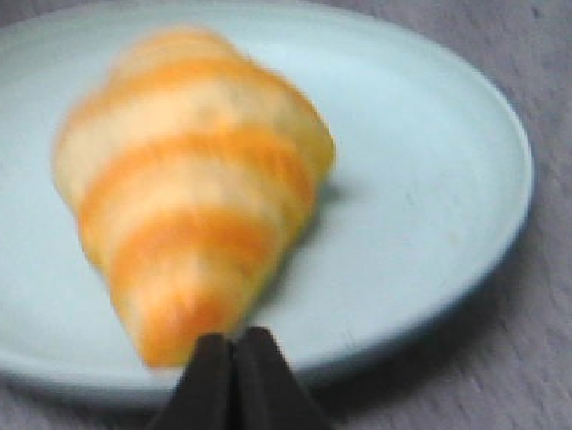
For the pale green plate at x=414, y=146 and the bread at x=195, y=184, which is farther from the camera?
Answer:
pale green plate
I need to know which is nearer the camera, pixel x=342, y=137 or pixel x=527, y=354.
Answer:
pixel x=527, y=354
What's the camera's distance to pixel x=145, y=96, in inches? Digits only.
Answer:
7.7
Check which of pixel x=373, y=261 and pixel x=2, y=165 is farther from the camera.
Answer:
pixel x=2, y=165
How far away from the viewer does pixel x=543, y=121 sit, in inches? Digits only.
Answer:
11.0
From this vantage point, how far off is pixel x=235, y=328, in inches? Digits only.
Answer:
7.4
